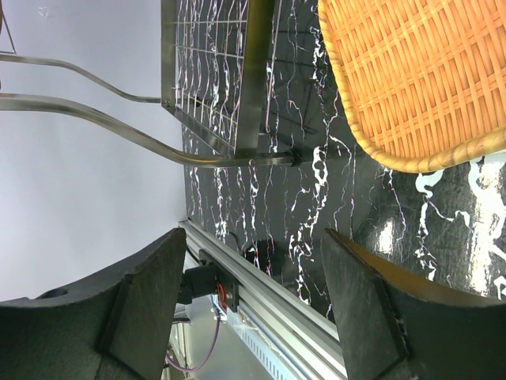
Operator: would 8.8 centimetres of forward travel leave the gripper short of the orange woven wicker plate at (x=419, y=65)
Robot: yes
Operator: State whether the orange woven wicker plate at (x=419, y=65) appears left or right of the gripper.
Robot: right
